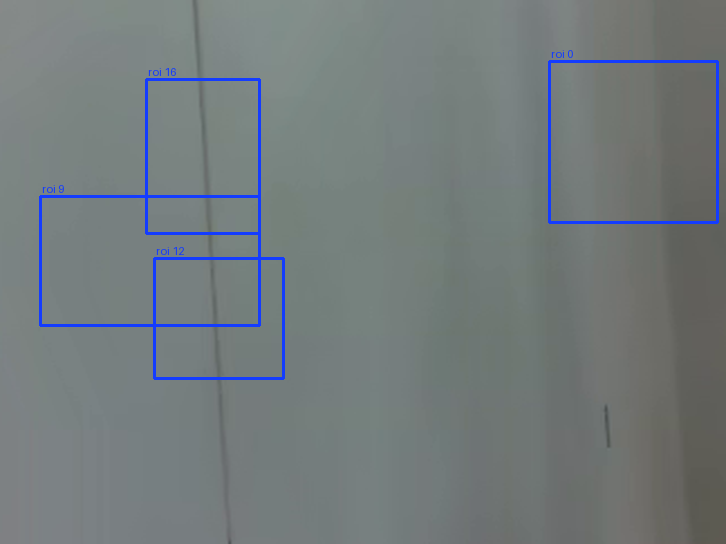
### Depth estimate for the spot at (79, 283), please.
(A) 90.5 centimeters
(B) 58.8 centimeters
B

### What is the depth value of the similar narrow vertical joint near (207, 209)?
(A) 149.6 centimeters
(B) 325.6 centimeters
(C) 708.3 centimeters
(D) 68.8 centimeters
D

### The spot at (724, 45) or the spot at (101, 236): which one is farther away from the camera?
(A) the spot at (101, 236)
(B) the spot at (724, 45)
B

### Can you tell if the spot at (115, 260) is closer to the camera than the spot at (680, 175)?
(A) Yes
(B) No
A

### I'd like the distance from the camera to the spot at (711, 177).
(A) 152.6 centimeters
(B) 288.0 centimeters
A

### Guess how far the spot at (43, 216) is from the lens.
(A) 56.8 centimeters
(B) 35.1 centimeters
A

